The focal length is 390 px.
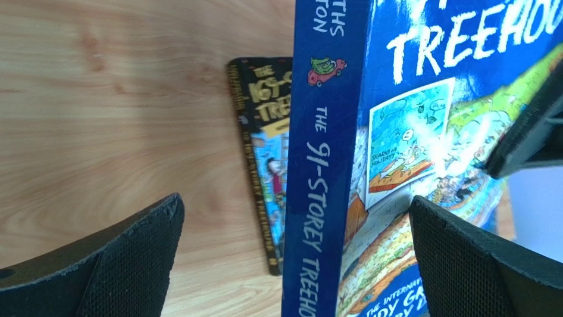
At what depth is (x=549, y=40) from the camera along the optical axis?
15.5 cm

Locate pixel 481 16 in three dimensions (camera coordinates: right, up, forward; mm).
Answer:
(64, 46, 120)

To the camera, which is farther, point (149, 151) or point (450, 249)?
point (149, 151)

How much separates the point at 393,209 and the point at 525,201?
80.0 centimetres

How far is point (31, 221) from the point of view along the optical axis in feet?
0.795

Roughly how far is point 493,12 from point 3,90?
10.53 inches

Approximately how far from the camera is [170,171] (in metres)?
0.305

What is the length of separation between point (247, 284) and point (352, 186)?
0.256 meters

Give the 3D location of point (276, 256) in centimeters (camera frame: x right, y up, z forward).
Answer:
(-0.4, -8.7, 34.5)

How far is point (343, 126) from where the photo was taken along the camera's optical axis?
102 mm

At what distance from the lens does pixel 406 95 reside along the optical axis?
112 millimetres

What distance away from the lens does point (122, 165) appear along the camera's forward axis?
0.282 m

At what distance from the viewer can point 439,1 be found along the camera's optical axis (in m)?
0.105

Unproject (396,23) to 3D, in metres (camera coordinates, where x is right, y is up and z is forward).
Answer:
(0.029, 0.034, 0.097)

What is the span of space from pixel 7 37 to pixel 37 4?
3.1 cm

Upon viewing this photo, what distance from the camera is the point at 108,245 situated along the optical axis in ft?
0.312

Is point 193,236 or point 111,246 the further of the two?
point 193,236

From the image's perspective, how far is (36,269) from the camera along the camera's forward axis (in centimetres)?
8.1

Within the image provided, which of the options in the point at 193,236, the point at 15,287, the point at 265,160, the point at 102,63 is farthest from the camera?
the point at 265,160

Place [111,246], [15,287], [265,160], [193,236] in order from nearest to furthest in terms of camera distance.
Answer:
[15,287] < [111,246] < [193,236] < [265,160]

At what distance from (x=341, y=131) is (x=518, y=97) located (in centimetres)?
10.4

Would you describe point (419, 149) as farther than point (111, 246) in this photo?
Yes

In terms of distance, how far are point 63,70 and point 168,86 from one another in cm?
7.5
